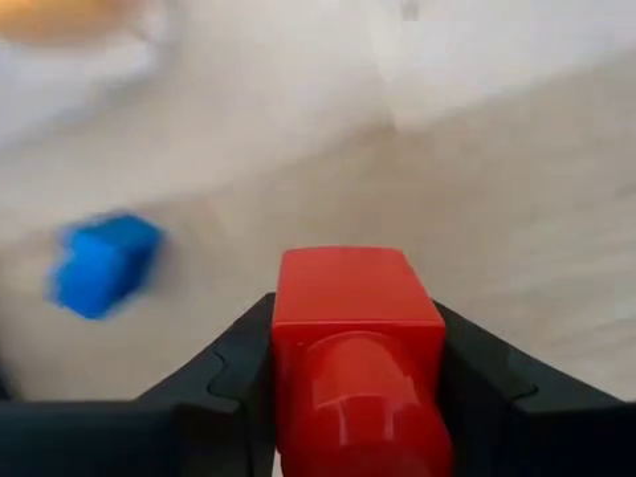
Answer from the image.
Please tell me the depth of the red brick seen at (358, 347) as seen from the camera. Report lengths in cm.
It's about 7.2 cm away.

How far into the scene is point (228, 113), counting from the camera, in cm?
The depth is 16.4 cm.

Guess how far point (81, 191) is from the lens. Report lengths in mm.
Estimated at 181 mm.

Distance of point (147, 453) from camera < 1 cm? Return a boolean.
false

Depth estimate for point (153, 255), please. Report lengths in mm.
Approximately 179 mm.

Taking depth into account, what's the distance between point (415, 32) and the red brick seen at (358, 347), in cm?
12.0 cm or so.

